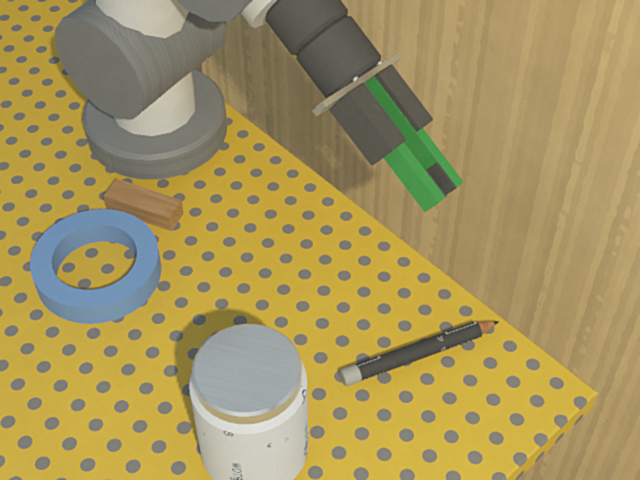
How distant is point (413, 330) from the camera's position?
0.917 meters

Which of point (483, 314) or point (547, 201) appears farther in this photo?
point (547, 201)

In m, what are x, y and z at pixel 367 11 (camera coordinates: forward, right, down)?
(1.202, 0.054, -0.262)

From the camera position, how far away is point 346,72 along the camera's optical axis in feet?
2.735

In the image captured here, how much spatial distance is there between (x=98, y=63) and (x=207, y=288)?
22.6 cm

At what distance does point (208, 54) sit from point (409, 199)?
432mm

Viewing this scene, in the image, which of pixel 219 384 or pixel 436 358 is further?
pixel 436 358

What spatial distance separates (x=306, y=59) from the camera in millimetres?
845

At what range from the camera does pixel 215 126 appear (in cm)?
103.6

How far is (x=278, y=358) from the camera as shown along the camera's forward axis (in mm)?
755

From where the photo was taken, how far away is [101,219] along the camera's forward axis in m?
0.970

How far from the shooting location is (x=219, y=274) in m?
0.958

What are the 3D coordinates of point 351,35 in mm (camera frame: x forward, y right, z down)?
(838, 25, -163)

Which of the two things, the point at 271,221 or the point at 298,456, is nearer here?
the point at 298,456

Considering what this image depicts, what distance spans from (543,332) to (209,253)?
0.494 meters

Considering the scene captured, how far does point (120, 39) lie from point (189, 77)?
112mm

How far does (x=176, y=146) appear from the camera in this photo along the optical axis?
1016mm
